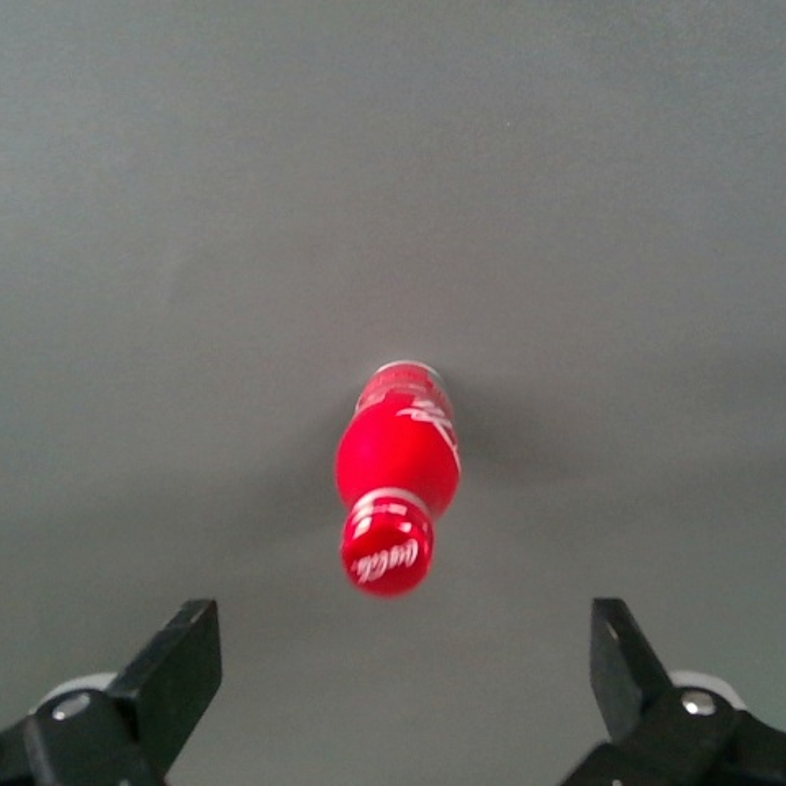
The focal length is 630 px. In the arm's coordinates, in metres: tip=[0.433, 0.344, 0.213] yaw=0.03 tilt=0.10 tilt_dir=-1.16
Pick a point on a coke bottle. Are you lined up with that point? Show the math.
Coke bottle: at (395, 454)
Where the gripper would land: (402, 521)
Gap right in the picture ≈ -0.003 m
Gap up in the picture ≈ 0.011 m
Picture right, in the arm's axes = (cos(yaw), sin(yaw)) = (cos(0.03), sin(0.03)) = (1.000, 0.030)
Picture up, in the arm's axes = (-sin(yaw), cos(yaw)) = (-0.030, 1.000)
Move = gap right × picture right + gap up × picture up = -0.003 × (1.000, 0.030) + 0.011 × (-0.030, 1.000) = (-0.003, 0.011) m
Goal = tip + move = (0.433, 0.344) + (-0.003, 0.011) = (0.430, 0.355) m
Length of the move = √((-0.003)² + 0.011²) = 0.011 m
Lined up (within 0.02 m)? 0.011 < 0.02, so yes
